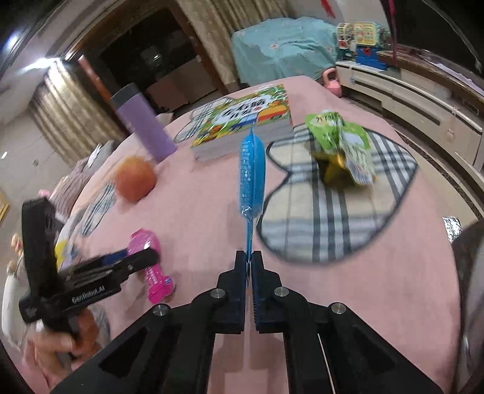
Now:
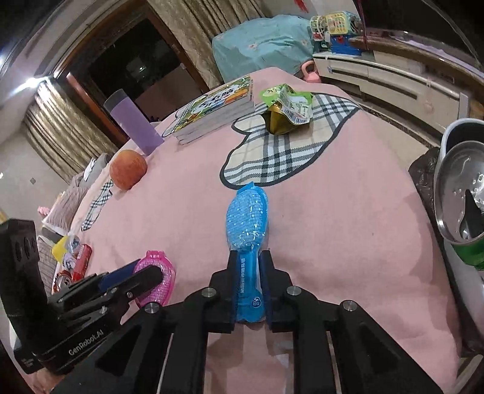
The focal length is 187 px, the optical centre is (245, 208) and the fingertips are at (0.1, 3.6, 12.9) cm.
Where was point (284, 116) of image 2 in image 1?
[347, 171]
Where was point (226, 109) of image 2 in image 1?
[259, 129]
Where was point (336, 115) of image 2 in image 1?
[398, 175]
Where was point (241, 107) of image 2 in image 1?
[279, 129]
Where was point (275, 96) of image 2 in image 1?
[327, 129]
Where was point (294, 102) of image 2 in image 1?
[350, 143]
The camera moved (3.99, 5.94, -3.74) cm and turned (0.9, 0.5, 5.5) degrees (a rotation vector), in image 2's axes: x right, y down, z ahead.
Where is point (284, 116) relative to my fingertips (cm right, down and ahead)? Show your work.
In image 1: (347, 171)
Lens distortion: too large to triangulate
Estimated depth ≈ 17.6 cm
Right of the camera ≈ 4.1 cm
Down from the camera ≈ -9.6 cm
Offset = (right, down, depth) − fingertips = (4.1, -9.6, 17.6) − (0.1, 3.6, 12.9) = (4.0, -13.2, 4.7) cm
Between the fingers? no
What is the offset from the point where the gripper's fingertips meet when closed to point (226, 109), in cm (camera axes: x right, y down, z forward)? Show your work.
In image 1: (259, 129)
Lens distortion: too large to triangulate
Estimated depth ≈ 27.9 cm
Right of the camera ≈ -3.3 cm
Down from the camera ≈ -16.4 cm
Offset = (right, down, depth) − fingertips = (-3.3, -16.4, 27.9) − (0.1, 3.6, 12.9) = (-3.4, -20.0, 15.0) cm
Between the fingers? no
